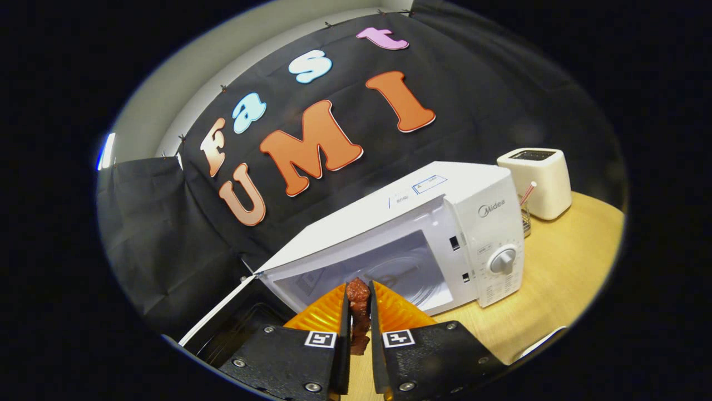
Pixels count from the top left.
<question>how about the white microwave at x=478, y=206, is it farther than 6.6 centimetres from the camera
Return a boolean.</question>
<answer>true</answer>
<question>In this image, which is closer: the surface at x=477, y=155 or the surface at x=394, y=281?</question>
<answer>That would be the surface at x=394, y=281.</answer>
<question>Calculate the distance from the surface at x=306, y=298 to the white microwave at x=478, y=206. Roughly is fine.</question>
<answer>I get 36 centimetres.</answer>
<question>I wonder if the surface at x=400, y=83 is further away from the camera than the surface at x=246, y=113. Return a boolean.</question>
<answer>false</answer>
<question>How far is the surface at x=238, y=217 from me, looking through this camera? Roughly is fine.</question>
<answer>It's 74 centimetres away.</answer>
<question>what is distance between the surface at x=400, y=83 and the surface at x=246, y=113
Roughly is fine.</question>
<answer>Looks like 67 centimetres.</answer>
